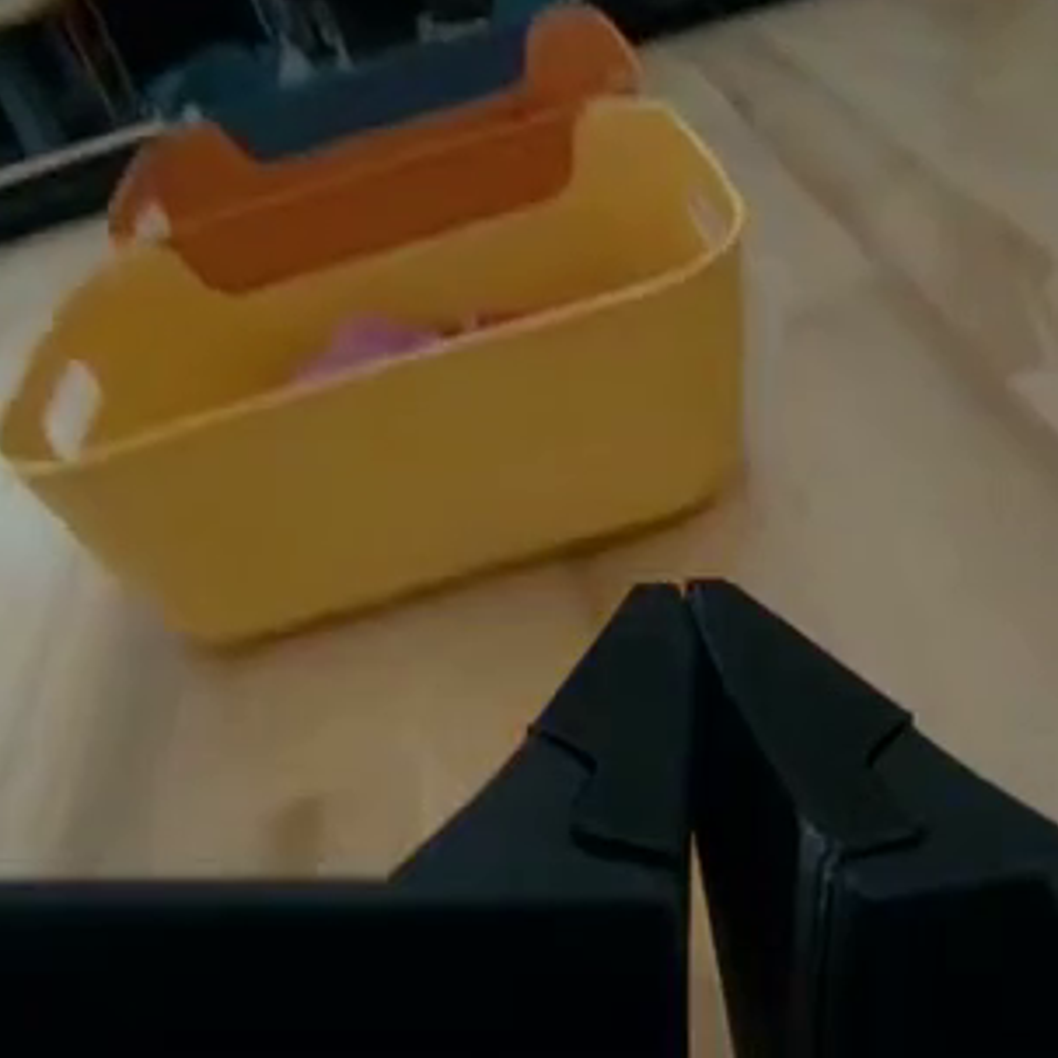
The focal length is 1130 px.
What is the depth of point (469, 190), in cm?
39.1
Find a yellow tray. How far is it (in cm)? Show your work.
Position in the image: (281, 501)
Opposite edges: (41, 496), (737, 276)
Apparent size = √((737 − 41)² + (496 − 276)²) = 730 px
True size ≈ 17.9 cm
Distance = focal length × true size / apparent size = 1130 × 17.9 / 730 = 27.7 cm
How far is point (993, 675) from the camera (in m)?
0.249
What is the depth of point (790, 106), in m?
0.554
